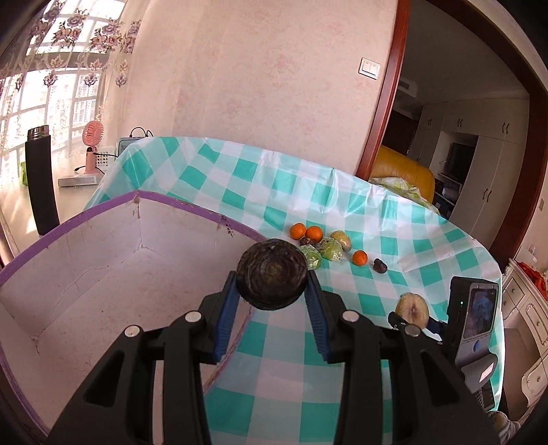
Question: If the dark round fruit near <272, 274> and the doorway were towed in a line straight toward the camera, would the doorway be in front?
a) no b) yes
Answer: a

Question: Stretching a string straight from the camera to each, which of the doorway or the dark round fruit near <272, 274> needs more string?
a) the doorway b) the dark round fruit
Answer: a

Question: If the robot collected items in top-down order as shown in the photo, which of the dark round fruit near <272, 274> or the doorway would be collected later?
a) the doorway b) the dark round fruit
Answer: b

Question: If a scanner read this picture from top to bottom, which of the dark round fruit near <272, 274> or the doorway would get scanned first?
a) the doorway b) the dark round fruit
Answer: a

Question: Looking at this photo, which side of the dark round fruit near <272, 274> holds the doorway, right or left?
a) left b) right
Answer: b

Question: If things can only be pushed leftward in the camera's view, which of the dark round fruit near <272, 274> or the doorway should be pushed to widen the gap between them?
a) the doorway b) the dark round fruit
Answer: b

